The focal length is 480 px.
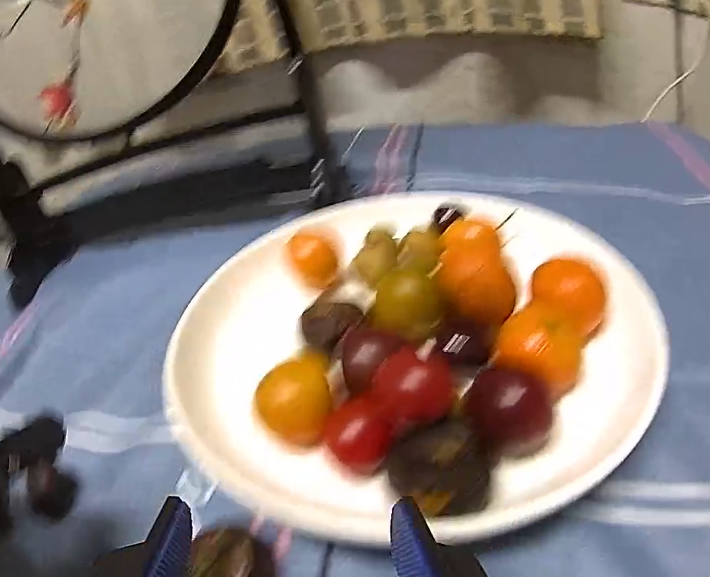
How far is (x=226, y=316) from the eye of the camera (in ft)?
0.903

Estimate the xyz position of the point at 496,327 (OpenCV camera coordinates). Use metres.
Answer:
(0.068, 0.017, 0.220)

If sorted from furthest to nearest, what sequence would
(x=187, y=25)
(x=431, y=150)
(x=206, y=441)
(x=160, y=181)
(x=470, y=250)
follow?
(x=431, y=150)
(x=160, y=181)
(x=187, y=25)
(x=470, y=250)
(x=206, y=441)

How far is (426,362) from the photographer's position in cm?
17.0

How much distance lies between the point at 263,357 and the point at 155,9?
0.308 metres

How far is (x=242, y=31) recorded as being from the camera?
0.813 metres

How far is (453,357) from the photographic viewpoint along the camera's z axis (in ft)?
0.693

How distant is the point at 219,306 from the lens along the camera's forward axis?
27.7 centimetres

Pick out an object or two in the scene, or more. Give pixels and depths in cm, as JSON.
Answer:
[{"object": "chestnut", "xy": [230, 568], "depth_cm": 14.4}]

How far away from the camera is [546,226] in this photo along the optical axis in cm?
28.8

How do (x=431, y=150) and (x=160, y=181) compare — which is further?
(x=431, y=150)

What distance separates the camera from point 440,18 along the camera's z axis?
0.841 metres

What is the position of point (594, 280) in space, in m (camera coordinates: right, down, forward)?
(0.120, -0.009, 0.218)

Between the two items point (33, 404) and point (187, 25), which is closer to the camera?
point (33, 404)

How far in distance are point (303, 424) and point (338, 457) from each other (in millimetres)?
21

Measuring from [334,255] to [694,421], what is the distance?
0.227 m

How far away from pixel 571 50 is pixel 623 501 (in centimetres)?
98.4

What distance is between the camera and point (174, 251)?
1.365 feet
